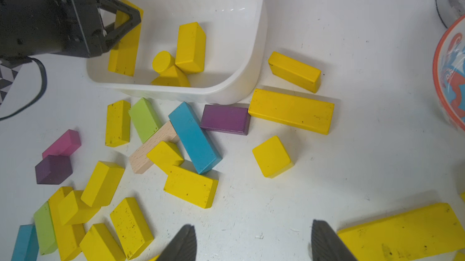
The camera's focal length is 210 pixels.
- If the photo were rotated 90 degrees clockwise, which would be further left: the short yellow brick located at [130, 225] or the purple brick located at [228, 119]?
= the short yellow brick
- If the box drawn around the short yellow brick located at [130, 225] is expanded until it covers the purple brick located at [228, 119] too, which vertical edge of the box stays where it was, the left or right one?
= left
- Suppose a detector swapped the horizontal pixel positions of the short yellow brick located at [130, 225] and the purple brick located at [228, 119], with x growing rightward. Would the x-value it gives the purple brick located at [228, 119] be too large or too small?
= too small
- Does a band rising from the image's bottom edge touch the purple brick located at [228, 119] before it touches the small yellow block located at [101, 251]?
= no
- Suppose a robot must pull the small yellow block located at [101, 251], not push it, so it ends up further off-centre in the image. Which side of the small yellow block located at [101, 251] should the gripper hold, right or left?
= left
